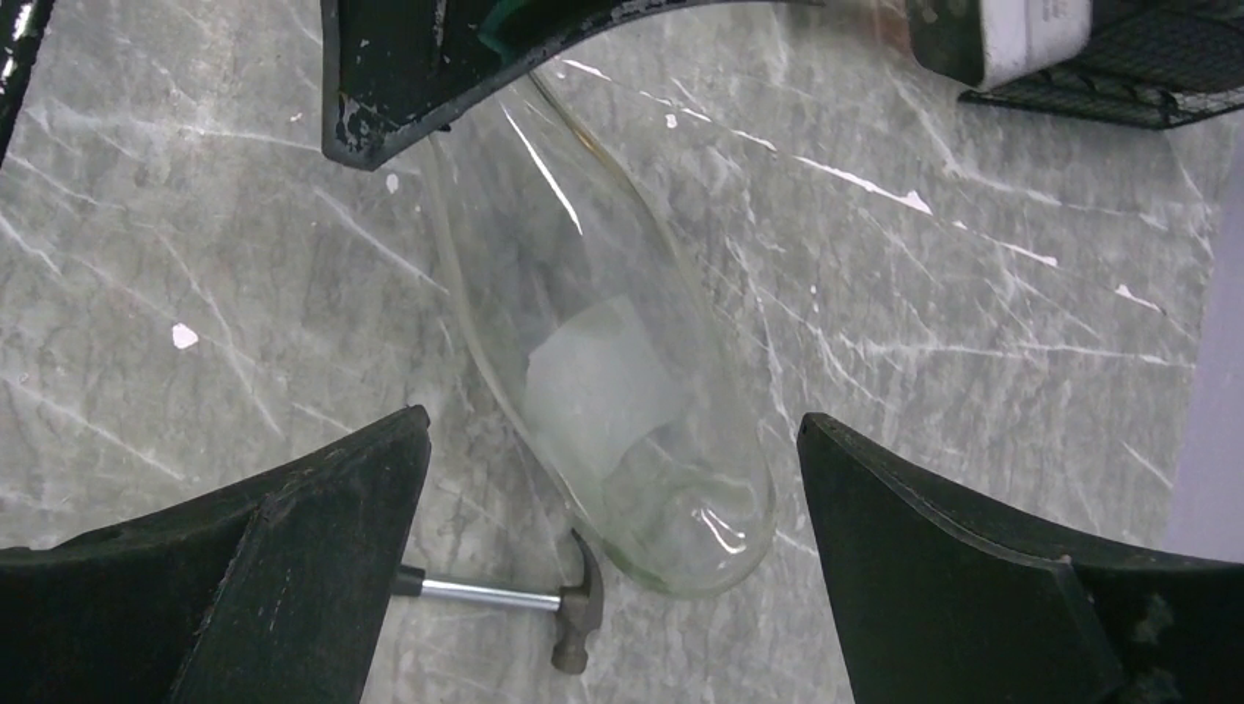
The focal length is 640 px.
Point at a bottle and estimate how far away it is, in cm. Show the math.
Location: (581, 308)
Opposite edges: (499, 402), (701, 290)
Span in pixels = √((701 − 499)² + (402 − 290)²) = 231 px
Physical span ≈ 11.8 cm
Depth = focal length × physical span / span in pixels = 640 × 11.8 / 231 = 32.7 cm
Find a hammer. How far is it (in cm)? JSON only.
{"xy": [577, 605], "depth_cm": 30.4}
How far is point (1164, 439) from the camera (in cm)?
46.5
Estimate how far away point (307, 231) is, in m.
0.274
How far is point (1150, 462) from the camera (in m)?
0.461
